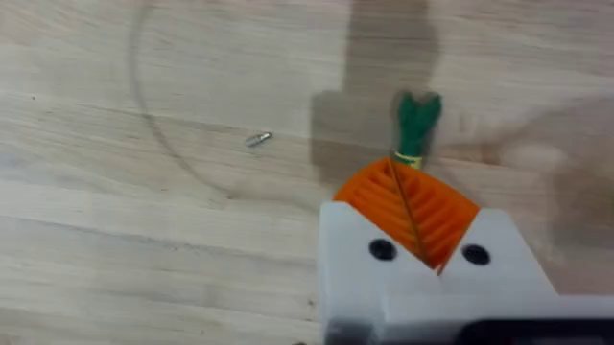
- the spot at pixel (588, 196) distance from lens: 32.3 centimeters
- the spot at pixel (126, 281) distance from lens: 39.7 centimeters
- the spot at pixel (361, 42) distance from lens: 28.2 centimeters
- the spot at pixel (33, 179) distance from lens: 35.1 centimeters
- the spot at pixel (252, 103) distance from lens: 30.7 centimeters
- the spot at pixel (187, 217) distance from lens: 36.0 centimeters
